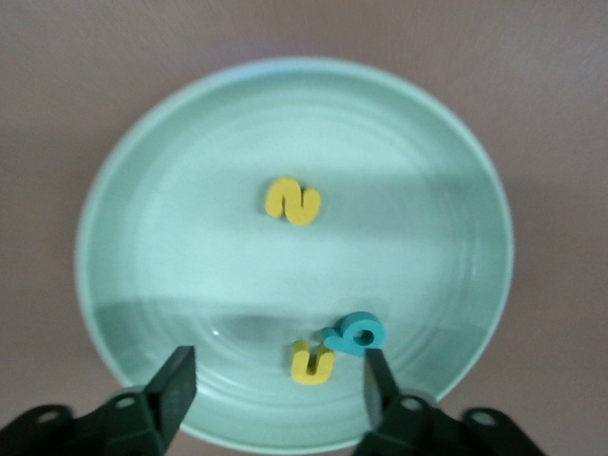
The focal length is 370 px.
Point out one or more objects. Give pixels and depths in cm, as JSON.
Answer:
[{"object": "green plate", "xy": [190, 237], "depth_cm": 17.9}]

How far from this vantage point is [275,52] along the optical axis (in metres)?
0.161

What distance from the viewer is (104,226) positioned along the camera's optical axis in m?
0.159

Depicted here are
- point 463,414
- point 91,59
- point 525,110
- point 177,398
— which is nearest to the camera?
point 463,414

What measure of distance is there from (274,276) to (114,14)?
0.136 m

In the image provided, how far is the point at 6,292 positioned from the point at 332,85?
192mm

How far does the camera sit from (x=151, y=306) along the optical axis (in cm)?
18.8

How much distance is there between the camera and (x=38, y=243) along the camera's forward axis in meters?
0.180

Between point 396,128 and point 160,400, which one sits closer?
point 160,400

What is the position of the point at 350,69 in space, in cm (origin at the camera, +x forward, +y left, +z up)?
(14.0, -1.7, 6.1)

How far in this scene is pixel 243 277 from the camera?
19.0 cm

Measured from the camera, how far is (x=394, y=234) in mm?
188

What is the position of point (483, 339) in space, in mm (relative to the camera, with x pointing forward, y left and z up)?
(187, -91, -56)

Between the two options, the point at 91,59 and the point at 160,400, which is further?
the point at 91,59

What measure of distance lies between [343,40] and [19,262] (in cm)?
19.0

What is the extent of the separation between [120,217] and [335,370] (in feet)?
0.466

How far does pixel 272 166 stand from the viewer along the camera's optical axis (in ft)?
0.563

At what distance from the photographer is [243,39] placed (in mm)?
159
